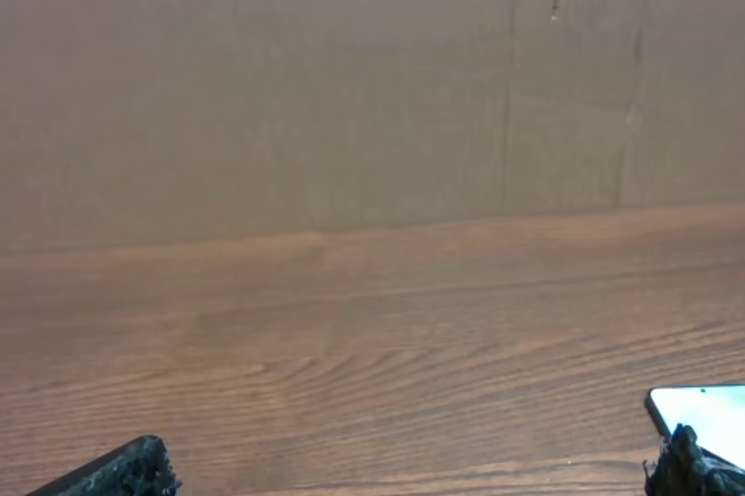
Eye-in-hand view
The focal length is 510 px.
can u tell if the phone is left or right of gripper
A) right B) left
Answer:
A
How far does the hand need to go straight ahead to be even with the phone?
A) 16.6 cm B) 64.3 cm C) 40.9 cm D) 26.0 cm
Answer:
A
